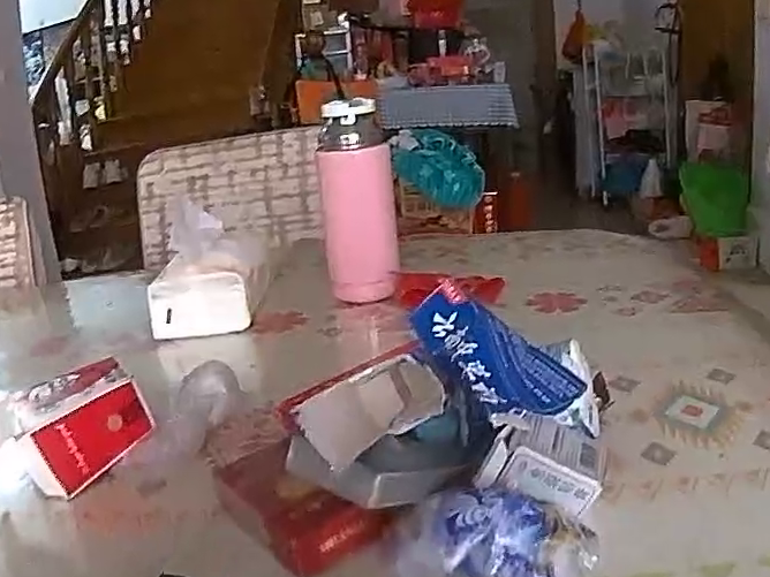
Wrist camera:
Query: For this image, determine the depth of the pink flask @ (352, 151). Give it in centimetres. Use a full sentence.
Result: The pink flask @ (352, 151) is at a depth of 58.4 centimetres.
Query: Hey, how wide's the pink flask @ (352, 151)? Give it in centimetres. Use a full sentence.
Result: For the pink flask @ (352, 151), the width is 6.5 centimetres.
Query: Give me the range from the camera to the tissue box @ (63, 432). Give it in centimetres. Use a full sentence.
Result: The distance from the camera to the tissue box @ (63, 432) is 36.7 centimetres.
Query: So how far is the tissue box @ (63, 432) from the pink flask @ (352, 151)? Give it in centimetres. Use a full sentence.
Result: Measured point to point, the tissue box @ (63, 432) and the pink flask @ (352, 151) are 34.4 centimetres apart.
